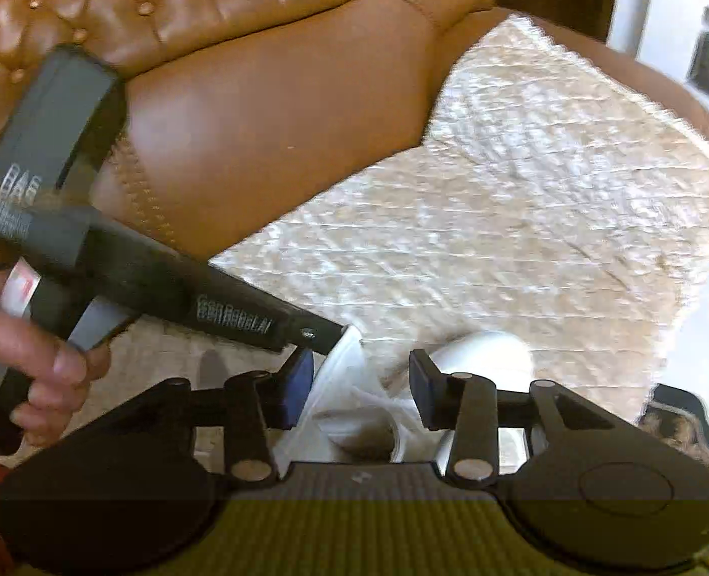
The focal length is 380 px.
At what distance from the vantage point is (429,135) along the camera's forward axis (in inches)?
28.84

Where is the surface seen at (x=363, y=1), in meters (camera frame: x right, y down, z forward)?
(0.011, -0.565, 0.586)

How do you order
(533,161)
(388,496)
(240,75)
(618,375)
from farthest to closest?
(533,161), (240,75), (618,375), (388,496)

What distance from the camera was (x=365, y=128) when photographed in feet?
2.12

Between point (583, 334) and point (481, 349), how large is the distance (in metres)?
0.19

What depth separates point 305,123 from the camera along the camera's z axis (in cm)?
57.5

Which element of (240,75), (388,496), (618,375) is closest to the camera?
(388,496)

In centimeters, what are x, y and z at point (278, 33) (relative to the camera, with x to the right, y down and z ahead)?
(-12.9, -42.3, 51.5)

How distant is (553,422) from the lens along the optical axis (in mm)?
71

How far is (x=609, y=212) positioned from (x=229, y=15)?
27.98 inches

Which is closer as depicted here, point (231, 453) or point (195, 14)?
point (231, 453)

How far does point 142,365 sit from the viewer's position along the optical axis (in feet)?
1.35

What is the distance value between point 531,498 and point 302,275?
1.508 ft

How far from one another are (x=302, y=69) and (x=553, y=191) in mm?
485

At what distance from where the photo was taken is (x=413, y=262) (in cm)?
50.7

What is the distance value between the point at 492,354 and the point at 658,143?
552 mm

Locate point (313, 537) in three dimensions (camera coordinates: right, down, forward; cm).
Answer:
(-0.6, 3.6, 4.6)

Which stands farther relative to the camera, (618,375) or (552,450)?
(618,375)

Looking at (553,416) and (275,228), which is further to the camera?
(275,228)

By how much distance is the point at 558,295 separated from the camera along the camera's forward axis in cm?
46.6

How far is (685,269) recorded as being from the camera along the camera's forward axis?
48.1cm

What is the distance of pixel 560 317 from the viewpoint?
1.452 ft

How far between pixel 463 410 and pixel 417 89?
2.516 feet
